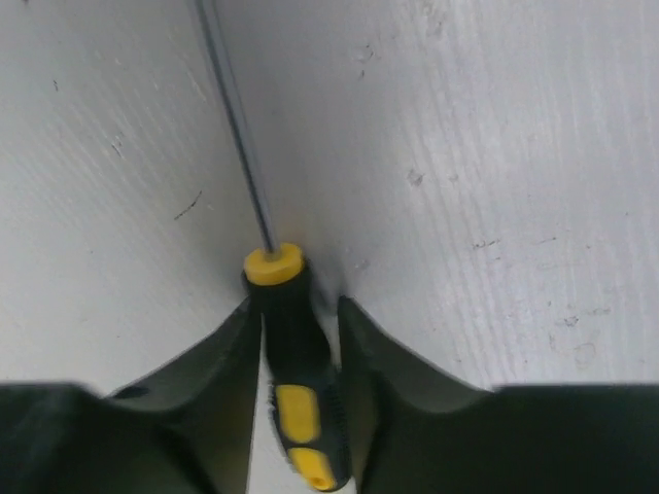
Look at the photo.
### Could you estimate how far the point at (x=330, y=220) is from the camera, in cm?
13.3 centimeters.

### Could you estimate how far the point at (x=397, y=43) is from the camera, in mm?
107 millimeters.

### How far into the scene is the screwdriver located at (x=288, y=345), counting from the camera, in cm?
13.7 centimeters.

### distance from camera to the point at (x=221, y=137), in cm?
11.9 centimeters.

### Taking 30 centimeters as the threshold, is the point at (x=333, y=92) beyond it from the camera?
No.

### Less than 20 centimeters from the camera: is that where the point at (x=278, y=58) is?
Yes.

